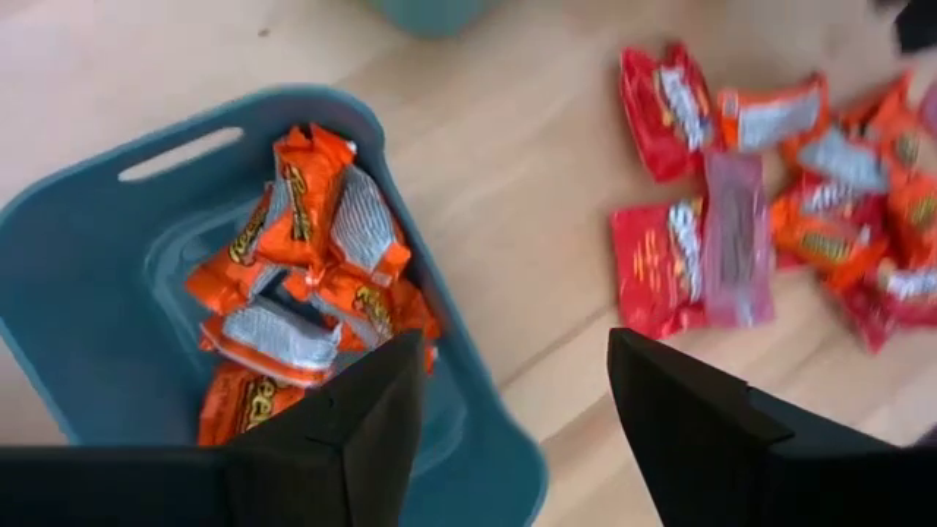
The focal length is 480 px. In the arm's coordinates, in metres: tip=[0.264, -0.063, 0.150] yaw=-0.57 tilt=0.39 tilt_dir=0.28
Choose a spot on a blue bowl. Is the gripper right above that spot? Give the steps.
Blue bowl: pixel (88, 278)
Going straight down, the gripper lands at: (429, 294)
Error right in the picture ≈ -0.141 m
Error up in the picture ≈ 0.009 m
Picture right, in the arm's axes = (cos(yaw), sin(yaw)) = (cos(-0.57), sin(-0.57)) = (0.842, -0.540)
Picture up, in the arm's axes = (-sin(yaw), cos(yaw)) = (0.540, 0.842)
Move = error right * picture right + error up * picture up = -0.141 * (0.842, -0.540) + 0.009 * (0.540, 0.842) = (-0.114, 0.084) m
Target = tip + move = (0.264, -0.063) + (-0.114, 0.084) = (0.150, 0.021) m
Distance to move = sqrt((-0.114)^2 + 0.084^2) = 0.142 m
Lined up (within 0.02 m)? 0.142 >= 0.02, so no
